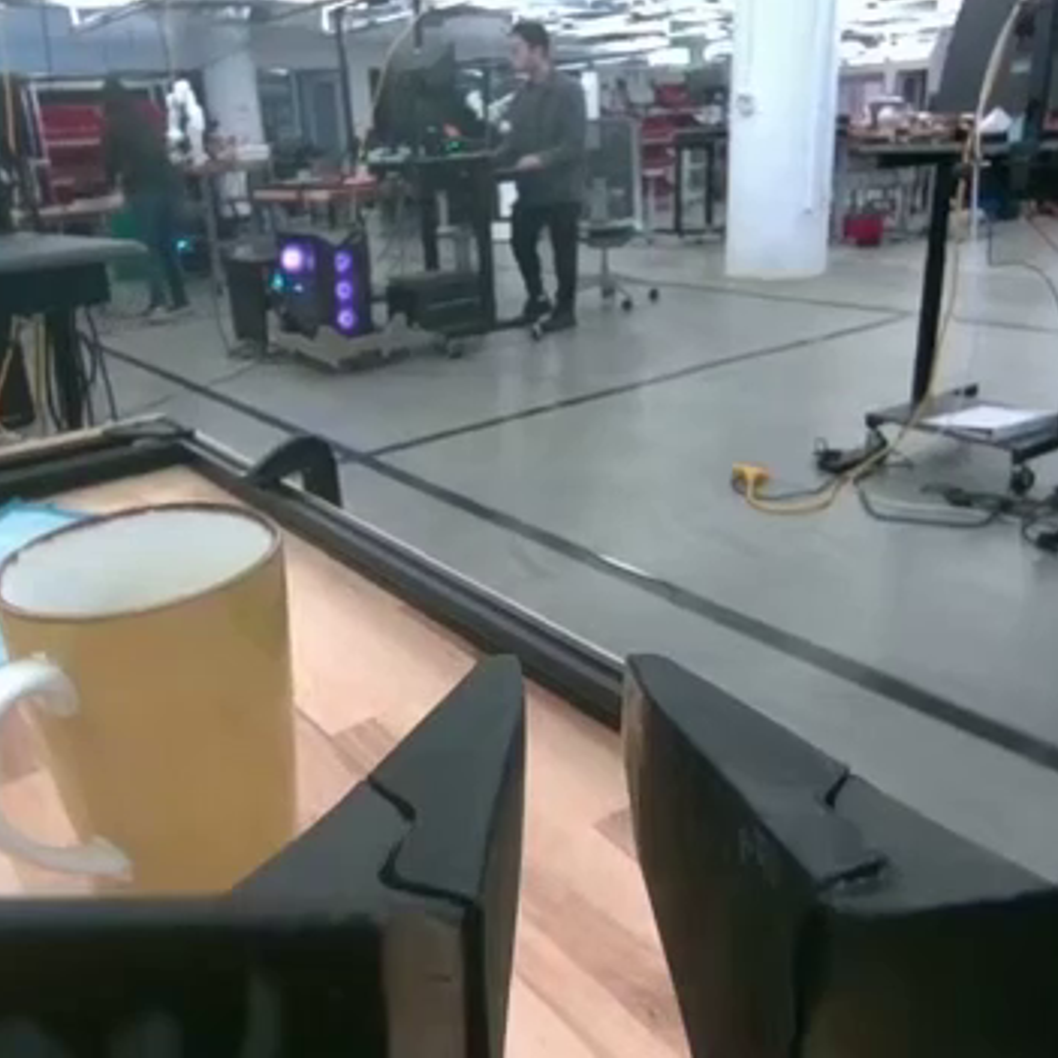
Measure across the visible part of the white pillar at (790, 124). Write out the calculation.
Physical size: about 51.9 cm
Edges: (729, 123), (832, 126)
Size in pixels = sqrt((832 - 729)^2 + (126 - 123)^2) = 103 px
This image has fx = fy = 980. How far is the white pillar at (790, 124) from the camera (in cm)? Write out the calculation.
Depth = focal length * physical size / size in pixels = 980 * 51.9 / 103 = 493.8 cm
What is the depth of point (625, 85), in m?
5.378
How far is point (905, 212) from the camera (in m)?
5.862
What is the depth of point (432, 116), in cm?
459.7
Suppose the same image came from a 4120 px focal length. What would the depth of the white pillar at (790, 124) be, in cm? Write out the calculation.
Depth = focal length * physical size / size in pixels = 4120 * 51.9 / 103 = 2076.0 cm
